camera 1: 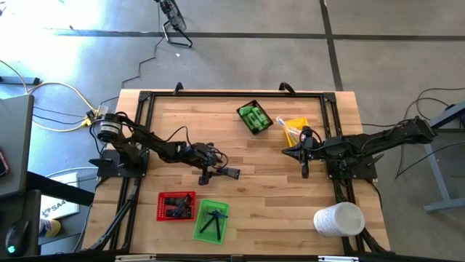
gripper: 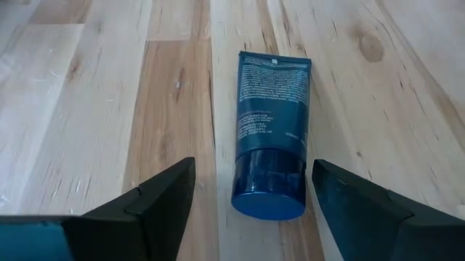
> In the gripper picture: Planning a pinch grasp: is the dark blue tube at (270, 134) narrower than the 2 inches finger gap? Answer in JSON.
{"result": true}
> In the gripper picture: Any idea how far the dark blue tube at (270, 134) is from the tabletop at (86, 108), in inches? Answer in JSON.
{"result_in": 4.0}
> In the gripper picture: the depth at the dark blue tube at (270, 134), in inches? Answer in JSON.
{"result_in": 3.8}
